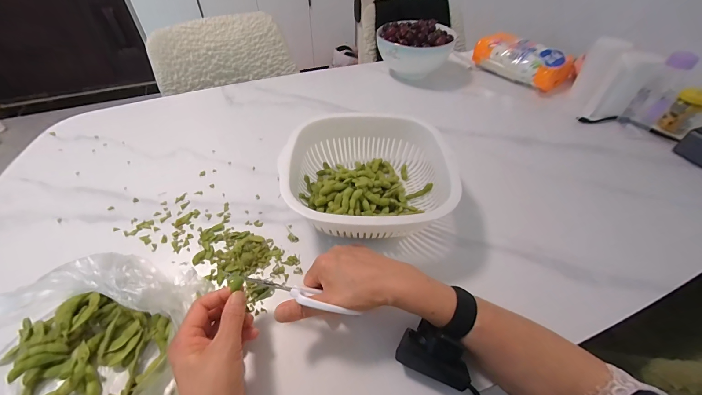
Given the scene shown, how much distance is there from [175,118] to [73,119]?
20.7cm

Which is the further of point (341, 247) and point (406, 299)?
point (341, 247)

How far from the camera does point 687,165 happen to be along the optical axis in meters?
0.586

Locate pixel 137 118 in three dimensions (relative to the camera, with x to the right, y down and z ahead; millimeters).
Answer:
(-460, -171, 644)

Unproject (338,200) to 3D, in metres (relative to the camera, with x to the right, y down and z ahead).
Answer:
(-0.018, 0.004, 0.417)

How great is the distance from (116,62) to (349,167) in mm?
2390

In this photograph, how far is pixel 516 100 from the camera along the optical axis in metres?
0.789

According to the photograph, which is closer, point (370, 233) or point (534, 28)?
point (370, 233)

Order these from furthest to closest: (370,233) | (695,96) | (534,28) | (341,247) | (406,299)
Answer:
1. (534,28)
2. (695,96)
3. (370,233)
4. (341,247)
5. (406,299)

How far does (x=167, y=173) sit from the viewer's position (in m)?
0.530

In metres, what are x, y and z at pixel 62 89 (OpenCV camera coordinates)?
(-1.954, -0.729, 2.023)

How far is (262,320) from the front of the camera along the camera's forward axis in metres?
0.357

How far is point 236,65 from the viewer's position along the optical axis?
0.890 metres

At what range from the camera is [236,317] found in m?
0.300

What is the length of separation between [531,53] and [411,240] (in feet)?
2.209

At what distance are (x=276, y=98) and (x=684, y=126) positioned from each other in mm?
961

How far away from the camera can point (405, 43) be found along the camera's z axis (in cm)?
72.8

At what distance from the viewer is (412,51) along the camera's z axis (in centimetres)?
73.4

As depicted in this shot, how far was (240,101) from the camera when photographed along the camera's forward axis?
0.710 metres

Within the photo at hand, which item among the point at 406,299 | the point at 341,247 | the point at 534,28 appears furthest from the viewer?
the point at 534,28

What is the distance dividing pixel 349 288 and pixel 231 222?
0.802 ft

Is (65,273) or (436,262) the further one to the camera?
(436,262)

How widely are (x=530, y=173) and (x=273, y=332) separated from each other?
0.532m
